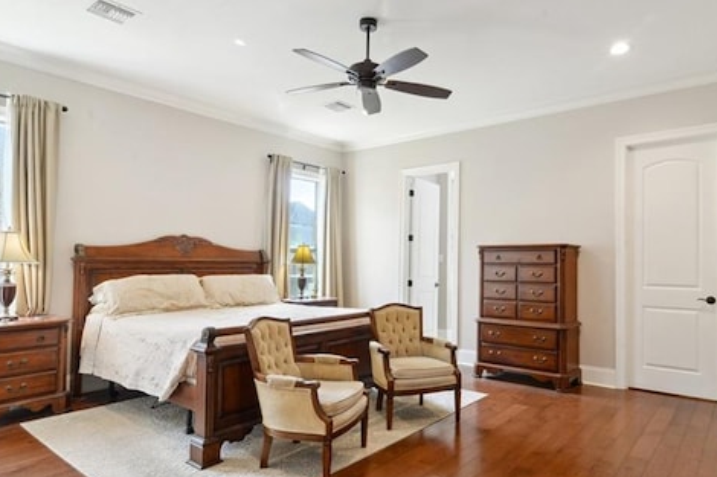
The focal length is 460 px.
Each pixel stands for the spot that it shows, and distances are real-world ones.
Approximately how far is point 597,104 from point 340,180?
365cm

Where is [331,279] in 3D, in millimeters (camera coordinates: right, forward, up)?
(-364, 6638, -614)

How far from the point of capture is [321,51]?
158 inches

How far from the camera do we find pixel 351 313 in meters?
4.15

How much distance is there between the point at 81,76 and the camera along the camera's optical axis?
4666mm

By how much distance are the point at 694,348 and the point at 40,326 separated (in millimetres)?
5757

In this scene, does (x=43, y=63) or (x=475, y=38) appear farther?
(x=43, y=63)

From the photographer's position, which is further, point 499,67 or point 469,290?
point 469,290

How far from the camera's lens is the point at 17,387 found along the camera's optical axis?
12.2 ft

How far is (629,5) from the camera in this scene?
3062mm

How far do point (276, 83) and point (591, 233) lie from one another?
361 centimetres

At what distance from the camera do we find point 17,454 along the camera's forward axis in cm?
308

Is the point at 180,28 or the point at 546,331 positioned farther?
the point at 546,331

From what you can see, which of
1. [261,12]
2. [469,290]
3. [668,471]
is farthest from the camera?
[469,290]

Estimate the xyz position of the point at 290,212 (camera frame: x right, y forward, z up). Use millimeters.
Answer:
(-903, 6395, 335)

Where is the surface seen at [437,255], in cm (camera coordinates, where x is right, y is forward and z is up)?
(119, 672, -26)

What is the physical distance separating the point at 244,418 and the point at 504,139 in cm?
421

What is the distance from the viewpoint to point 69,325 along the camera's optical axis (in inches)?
158

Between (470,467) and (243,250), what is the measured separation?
393cm

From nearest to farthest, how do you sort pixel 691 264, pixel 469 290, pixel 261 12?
pixel 261 12
pixel 691 264
pixel 469 290

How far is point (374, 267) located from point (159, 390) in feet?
12.9

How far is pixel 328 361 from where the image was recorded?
3.24 meters

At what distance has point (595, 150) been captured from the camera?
472 centimetres
